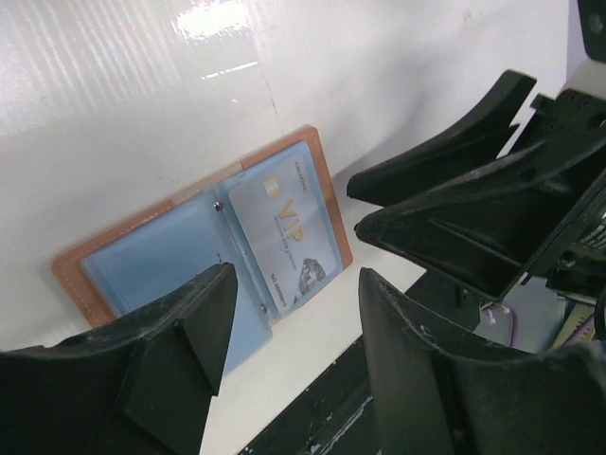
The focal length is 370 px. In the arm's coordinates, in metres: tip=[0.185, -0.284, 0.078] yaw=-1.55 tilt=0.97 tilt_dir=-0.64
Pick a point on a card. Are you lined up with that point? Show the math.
Card: at (284, 231)
Where the gripper would land if lowered vertically: (219, 244)
Offset right in the image ≈ 0.042 m
Offset up in the image ≈ 0.002 m
Image right, in the arm's axes = (cos(yaw), sin(yaw)) = (cos(-1.55), sin(-1.55)) = (0.021, -1.000)
Image up, in the arm's axes = (-sin(yaw), cos(yaw)) = (1.000, 0.021)
Move = offset right × image right + offset up × image up = 0.042 × (0.021, -1.000) + 0.002 × (1.000, 0.021) = (0.003, -0.042) m
Goal = tip + move = (0.185, -0.284) + (0.003, -0.042) = (0.188, -0.326) m
Distance to move = √(0.003² + (-0.042)²) = 0.042 m
Lined up (within 0.02 m)? 0.042 ≥ 0.02, so no
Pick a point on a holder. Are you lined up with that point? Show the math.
Holder: at (162, 261)
Where the gripper would land if lowered vertically: (219, 244)
Offset right in the image ≈ -0.031 m
Offset up in the image ≈ -0.004 m
Image right, in the arm's axes = (cos(yaw), sin(yaw)) = (cos(-1.55), sin(-1.55)) = (0.021, -1.000)
Image up, in the arm's axes = (-sin(yaw), cos(yaw)) = (1.000, 0.021)
Move = offset right × image right + offset up × image up = -0.031 × (0.021, -1.000) + (-0.004) × (1.000, 0.021) = (-0.005, 0.031) m
Goal = tip + move = (0.185, -0.284) + (-0.005, 0.031) = (0.180, -0.253) m
Distance to move = √((-0.005)² + 0.031²) = 0.031 m
Lined up (within 0.02 m)? 0.031 ≥ 0.02, so no
